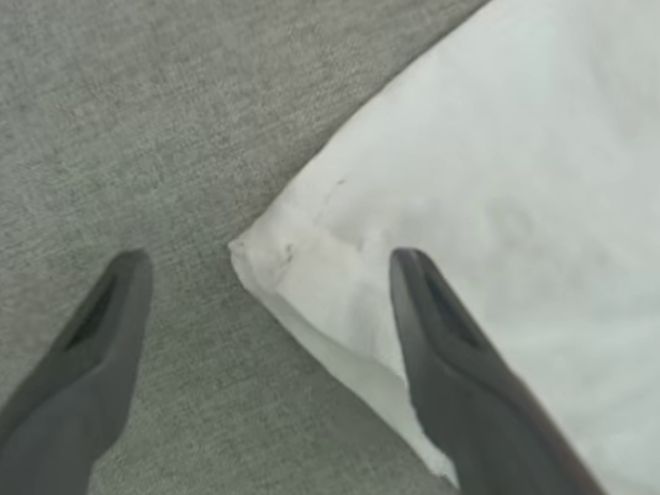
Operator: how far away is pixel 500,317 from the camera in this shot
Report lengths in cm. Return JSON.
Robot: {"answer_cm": 13.7}
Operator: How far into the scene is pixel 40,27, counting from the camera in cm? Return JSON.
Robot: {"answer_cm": 12.2}
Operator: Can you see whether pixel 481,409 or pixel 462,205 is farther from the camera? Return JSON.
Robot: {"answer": "pixel 462,205"}
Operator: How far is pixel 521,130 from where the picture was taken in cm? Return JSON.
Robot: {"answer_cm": 13.5}
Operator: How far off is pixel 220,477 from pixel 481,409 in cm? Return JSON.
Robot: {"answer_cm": 8.1}
